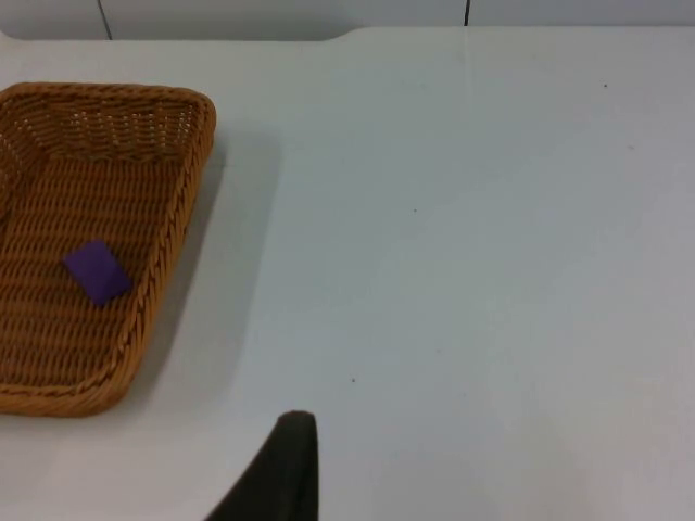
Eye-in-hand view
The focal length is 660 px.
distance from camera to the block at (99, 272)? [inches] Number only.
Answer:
18.6
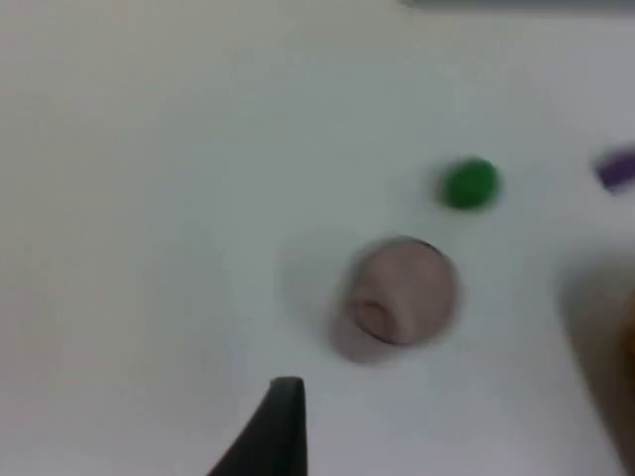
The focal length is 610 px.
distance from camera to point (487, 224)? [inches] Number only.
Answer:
19.7
